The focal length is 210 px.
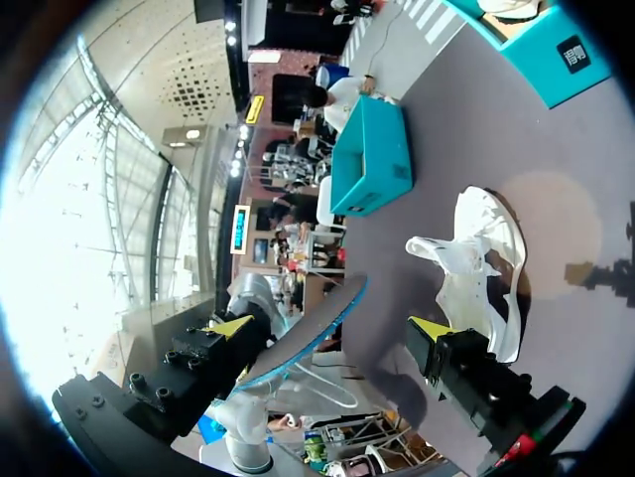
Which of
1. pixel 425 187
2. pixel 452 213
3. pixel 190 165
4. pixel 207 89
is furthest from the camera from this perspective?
pixel 190 165

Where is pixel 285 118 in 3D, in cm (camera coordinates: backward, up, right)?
(-575.7, 404.7, -149.3)

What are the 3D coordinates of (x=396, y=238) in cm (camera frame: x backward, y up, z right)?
(-59.1, 1.6, 18.9)

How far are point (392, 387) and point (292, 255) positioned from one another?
2580 millimetres

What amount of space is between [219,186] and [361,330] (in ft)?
23.517

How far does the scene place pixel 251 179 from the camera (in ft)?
21.752

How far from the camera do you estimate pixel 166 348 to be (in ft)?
13.114

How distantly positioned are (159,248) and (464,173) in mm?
7435

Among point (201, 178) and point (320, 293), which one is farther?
point (201, 178)

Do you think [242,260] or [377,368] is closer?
[377,368]

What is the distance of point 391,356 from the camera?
0.541 m

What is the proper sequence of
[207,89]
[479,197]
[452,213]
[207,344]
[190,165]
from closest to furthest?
[207,344], [479,197], [452,213], [207,89], [190,165]

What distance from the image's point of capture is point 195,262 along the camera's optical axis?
19.207ft

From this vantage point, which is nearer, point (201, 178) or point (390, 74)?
point (390, 74)

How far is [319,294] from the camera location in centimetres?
275.4

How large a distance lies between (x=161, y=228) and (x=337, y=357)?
274.13 inches

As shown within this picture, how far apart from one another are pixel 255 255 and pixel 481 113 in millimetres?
6983

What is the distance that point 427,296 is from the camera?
434 millimetres

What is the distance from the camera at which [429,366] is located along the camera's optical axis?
7.7 centimetres

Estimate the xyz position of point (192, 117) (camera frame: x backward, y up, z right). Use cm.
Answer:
(-493.7, 427.9, -468.7)

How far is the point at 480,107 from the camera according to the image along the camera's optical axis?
0.846 feet

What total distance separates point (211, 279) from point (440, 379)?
7.734 metres

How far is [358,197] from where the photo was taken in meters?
0.612
